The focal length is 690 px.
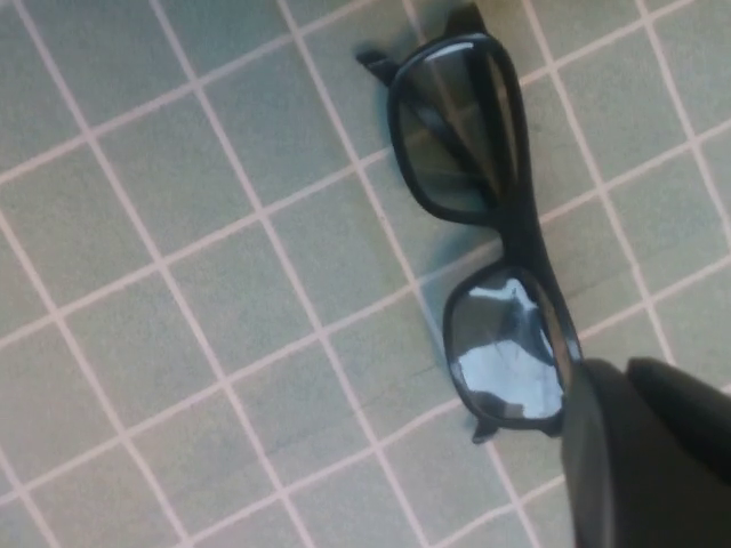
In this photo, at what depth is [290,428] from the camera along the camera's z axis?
0.269 metres

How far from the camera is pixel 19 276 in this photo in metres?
0.248

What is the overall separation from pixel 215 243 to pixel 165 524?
0.360 ft

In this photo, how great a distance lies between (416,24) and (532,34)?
0.045 m

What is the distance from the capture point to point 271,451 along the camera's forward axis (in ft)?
0.883

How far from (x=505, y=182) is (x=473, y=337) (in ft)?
0.200

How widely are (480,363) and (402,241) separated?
57 millimetres

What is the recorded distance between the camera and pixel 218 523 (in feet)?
0.886

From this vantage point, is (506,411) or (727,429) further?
(506,411)

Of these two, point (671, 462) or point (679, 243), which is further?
point (679, 243)

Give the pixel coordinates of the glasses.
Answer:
(457, 137)

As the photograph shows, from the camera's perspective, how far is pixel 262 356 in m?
0.264

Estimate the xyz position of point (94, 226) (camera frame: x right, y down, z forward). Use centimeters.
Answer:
(-9.6, -2.2, 24.9)

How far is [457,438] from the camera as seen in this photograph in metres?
0.278

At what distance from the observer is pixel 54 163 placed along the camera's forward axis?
0.244 meters

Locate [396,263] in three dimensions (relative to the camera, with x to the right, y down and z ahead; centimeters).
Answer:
(1.3, -1.0, 26.6)

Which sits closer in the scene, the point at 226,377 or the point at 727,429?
the point at 727,429

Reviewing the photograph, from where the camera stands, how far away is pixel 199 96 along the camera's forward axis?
0.247m
